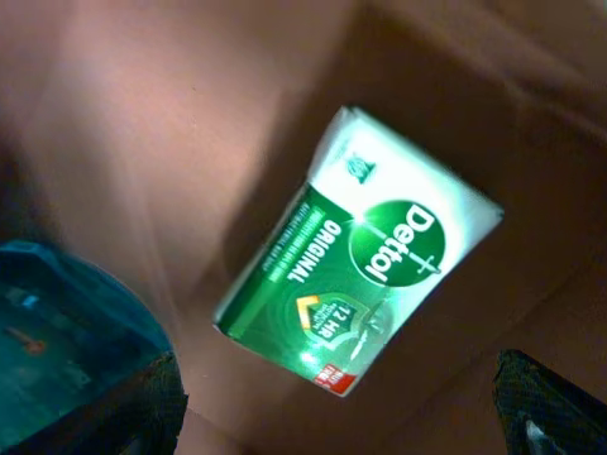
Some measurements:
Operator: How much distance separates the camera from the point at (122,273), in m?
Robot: ~0.178 m.
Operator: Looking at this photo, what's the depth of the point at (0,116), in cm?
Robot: ~16.5 cm.
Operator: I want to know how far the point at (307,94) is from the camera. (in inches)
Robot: ~5.4 in.
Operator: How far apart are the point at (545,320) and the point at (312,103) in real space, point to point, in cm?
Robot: ~11.6 cm.
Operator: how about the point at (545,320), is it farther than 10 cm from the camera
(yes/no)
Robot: Yes.
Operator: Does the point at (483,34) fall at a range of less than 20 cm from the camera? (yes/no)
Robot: Yes.
